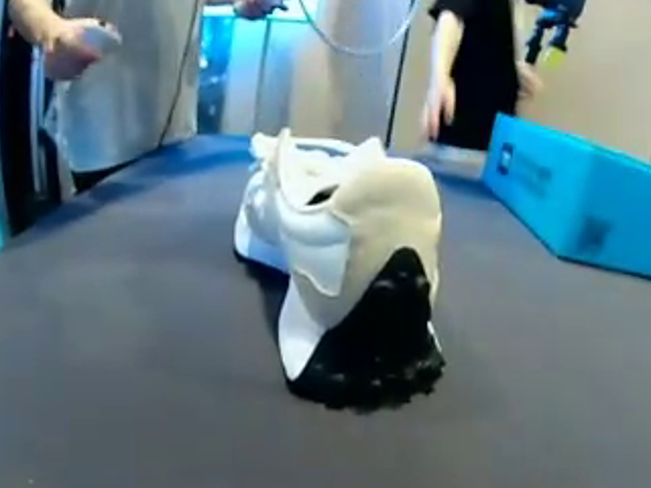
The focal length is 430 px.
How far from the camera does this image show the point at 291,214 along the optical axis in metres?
0.222

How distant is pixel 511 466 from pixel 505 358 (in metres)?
0.097

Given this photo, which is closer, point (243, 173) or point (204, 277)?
point (204, 277)

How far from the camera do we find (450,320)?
304 mm

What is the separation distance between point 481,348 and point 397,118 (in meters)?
1.775

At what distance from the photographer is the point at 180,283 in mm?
324

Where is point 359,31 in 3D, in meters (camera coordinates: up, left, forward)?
(1.003, -0.115, 1.824)

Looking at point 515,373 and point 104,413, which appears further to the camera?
point 515,373

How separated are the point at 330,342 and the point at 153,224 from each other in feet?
1.005

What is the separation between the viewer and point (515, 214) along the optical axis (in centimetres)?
60.3

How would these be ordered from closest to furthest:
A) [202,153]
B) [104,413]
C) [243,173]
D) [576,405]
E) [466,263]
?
[104,413], [576,405], [466,263], [243,173], [202,153]

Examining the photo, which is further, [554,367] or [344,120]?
[344,120]

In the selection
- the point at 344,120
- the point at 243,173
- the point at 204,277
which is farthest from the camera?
the point at 344,120

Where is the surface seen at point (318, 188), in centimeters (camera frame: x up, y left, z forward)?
(3.2, 0.4, 24.2)

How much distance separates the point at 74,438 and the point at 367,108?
192.7cm

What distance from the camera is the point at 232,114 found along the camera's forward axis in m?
2.226

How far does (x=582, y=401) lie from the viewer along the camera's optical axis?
22.4cm

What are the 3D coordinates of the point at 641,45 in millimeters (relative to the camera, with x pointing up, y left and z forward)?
(1219, -1586, 1683)

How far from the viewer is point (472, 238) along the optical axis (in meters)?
0.473

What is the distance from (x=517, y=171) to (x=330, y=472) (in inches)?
22.64

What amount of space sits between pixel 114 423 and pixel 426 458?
0.525 ft

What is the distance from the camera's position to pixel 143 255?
14.53 inches

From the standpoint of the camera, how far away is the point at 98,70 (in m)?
0.665
